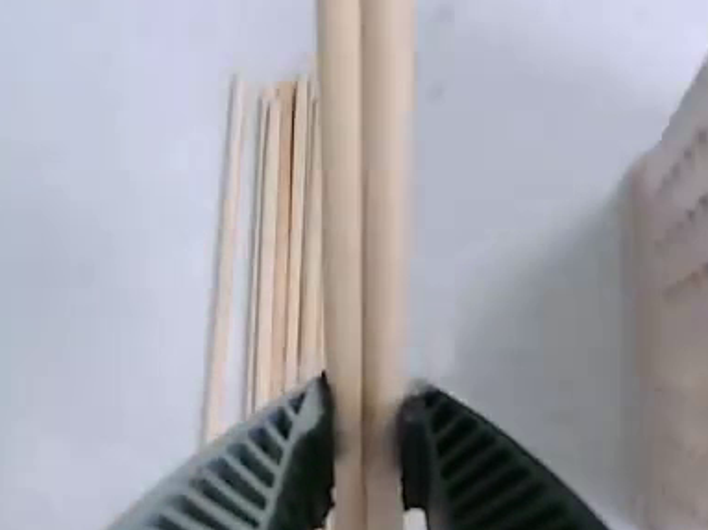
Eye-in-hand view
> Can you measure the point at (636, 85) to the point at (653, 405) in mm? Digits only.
115
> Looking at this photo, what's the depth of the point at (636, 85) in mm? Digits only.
301
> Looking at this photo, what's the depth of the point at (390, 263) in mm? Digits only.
120
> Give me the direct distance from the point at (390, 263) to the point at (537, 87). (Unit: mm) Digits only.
205
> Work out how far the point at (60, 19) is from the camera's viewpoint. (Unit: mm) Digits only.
323
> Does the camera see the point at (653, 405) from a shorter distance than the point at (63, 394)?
yes
